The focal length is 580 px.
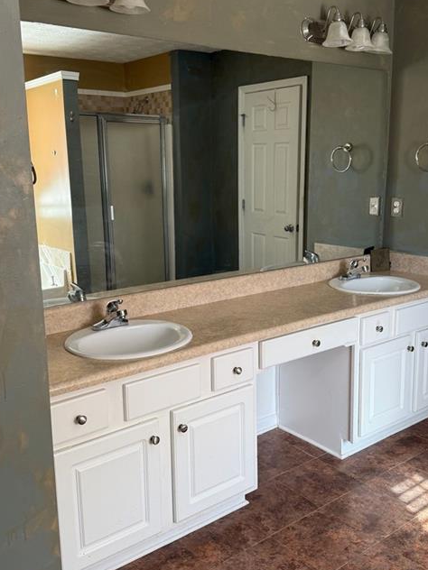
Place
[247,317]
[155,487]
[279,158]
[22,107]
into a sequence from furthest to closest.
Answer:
[279,158]
[247,317]
[155,487]
[22,107]

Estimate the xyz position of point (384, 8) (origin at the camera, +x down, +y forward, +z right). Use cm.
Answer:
(-156, 323, 96)

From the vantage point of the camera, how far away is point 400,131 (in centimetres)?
341

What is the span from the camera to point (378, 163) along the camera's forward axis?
11.4 feet

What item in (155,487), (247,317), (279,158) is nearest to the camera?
(155,487)

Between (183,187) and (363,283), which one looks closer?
(183,187)

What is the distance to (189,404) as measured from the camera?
2142 millimetres

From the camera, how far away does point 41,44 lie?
2.15m

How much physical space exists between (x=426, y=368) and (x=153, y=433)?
5.68ft

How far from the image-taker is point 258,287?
2.94m

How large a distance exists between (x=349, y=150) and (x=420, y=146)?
41 cm

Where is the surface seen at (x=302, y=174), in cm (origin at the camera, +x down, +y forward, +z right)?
(-58, 305, 47)

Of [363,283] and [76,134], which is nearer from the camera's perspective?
[76,134]

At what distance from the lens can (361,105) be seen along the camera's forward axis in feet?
10.9

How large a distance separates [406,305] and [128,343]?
1445 mm

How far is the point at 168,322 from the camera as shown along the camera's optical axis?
2.39 meters

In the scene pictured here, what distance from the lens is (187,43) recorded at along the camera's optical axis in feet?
8.18

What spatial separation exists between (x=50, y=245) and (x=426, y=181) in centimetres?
216

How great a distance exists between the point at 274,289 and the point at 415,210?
1051 mm

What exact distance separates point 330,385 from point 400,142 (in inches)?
61.0

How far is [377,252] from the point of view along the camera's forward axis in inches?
135

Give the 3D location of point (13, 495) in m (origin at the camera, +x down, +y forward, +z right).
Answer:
(0.58, 1.62, -0.55)

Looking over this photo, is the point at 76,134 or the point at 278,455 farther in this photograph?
the point at 278,455
